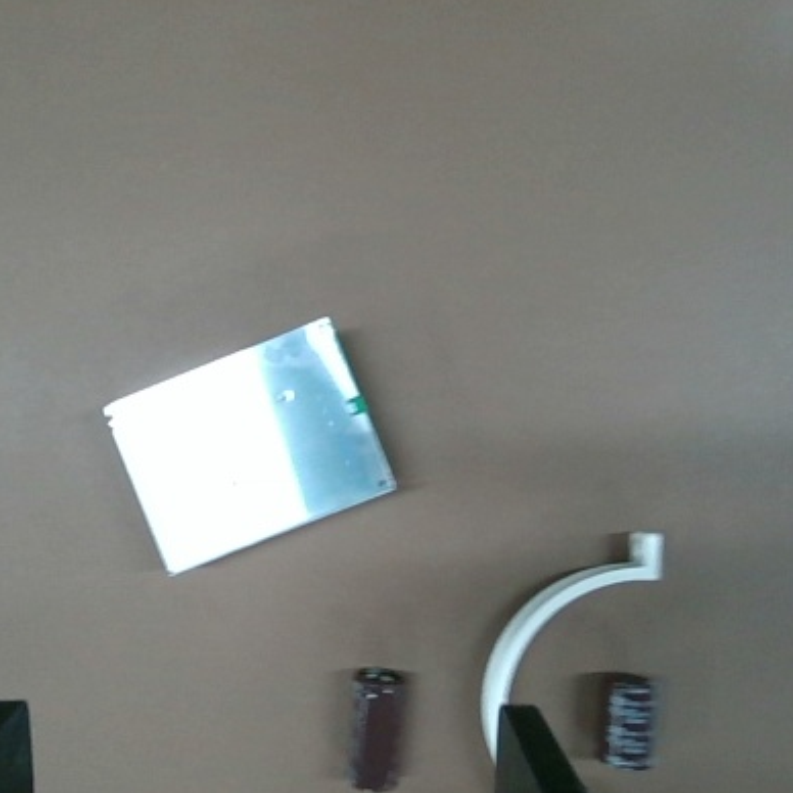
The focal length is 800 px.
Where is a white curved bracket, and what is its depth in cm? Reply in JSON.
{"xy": [644, 542], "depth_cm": 42.9}
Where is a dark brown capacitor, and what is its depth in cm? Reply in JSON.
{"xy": [377, 685], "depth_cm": 43.7}
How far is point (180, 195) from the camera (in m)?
0.461
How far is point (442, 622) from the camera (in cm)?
45.9
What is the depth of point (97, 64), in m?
0.462
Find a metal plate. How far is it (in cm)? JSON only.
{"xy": [250, 448], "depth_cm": 42.4}
